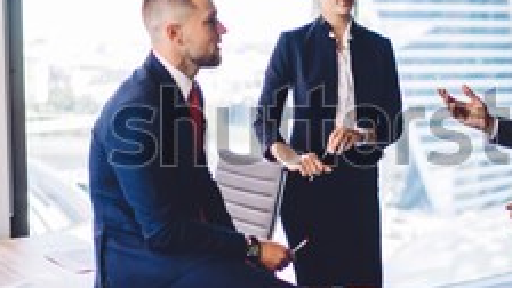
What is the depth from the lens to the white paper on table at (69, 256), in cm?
312.3
